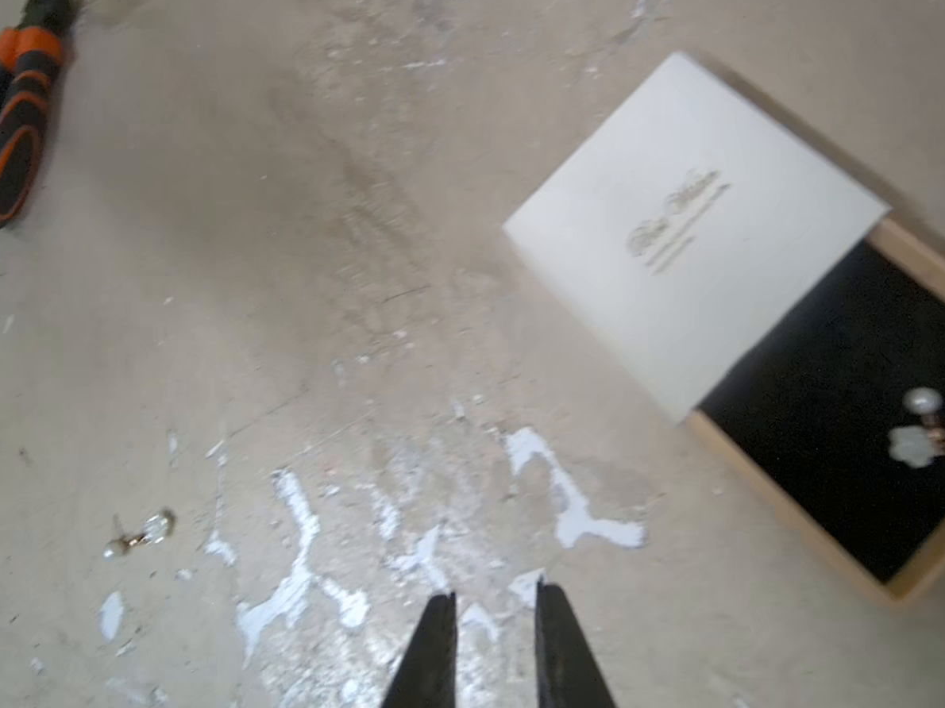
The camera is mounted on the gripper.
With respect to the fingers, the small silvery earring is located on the right.
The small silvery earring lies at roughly seventeen centimetres from the camera.
